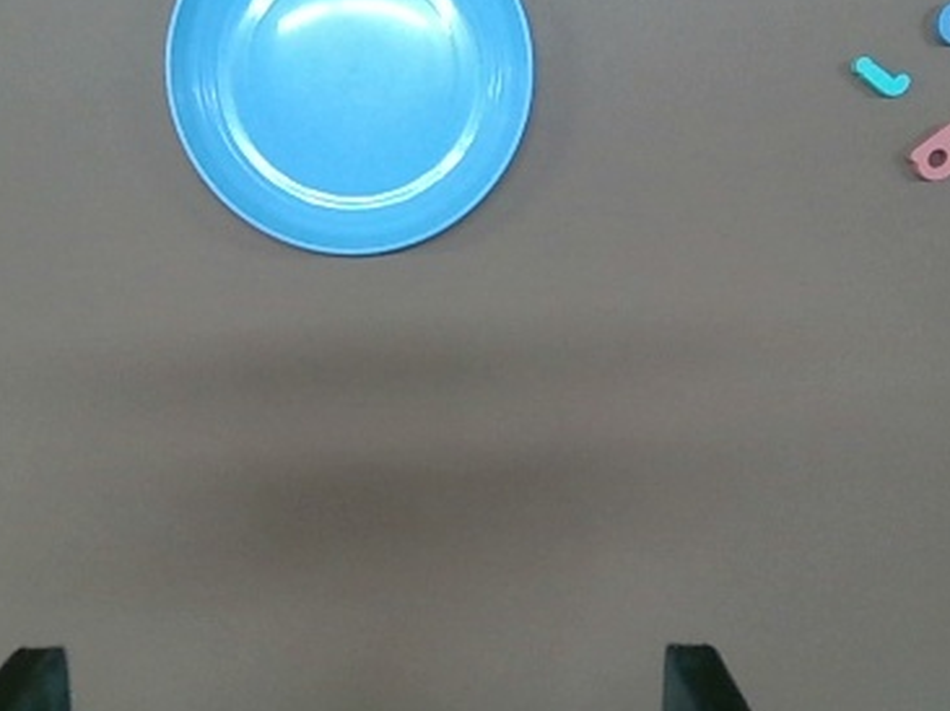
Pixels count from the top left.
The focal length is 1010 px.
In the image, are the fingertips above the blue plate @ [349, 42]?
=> No
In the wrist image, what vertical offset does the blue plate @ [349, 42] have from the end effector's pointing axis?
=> 6.4 inches up
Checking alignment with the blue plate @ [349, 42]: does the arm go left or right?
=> Left
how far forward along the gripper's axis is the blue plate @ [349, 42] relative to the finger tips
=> ~16.2 inches
